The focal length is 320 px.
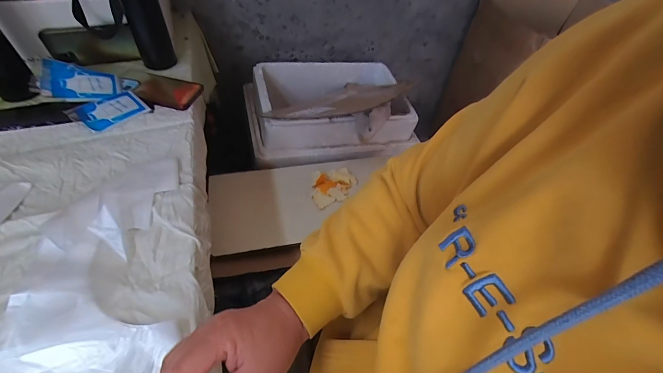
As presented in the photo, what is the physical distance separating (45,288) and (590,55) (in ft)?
1.60

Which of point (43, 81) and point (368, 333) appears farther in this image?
point (43, 81)

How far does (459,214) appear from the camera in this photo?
0.679 ft

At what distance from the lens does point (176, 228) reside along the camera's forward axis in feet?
1.35

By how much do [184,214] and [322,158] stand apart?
482mm

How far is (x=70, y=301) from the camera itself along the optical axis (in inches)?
12.86

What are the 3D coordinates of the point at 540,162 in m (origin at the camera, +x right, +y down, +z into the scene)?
(0.115, -0.013, 0.174)

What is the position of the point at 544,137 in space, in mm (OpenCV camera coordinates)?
(118, -27, 175)

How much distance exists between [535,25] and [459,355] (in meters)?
1.20

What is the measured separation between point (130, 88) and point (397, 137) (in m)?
0.64

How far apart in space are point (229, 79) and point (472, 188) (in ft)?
2.84

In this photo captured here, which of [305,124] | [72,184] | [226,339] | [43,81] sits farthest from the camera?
[305,124]

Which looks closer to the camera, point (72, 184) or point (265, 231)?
point (72, 184)

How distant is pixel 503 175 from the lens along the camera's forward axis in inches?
7.42

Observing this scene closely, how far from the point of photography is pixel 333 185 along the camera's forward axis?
2.516ft

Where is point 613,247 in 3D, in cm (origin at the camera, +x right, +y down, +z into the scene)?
(11.8, 2.6, 13.3)

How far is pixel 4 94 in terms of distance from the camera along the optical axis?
0.53 meters

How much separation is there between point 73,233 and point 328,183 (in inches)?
19.40

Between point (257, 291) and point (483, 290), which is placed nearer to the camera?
point (483, 290)

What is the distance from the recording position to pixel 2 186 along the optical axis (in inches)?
17.02

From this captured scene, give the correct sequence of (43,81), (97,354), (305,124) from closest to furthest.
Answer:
1. (97,354)
2. (43,81)
3. (305,124)

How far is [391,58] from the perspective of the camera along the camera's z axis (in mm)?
1057

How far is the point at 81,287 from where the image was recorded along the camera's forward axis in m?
0.34
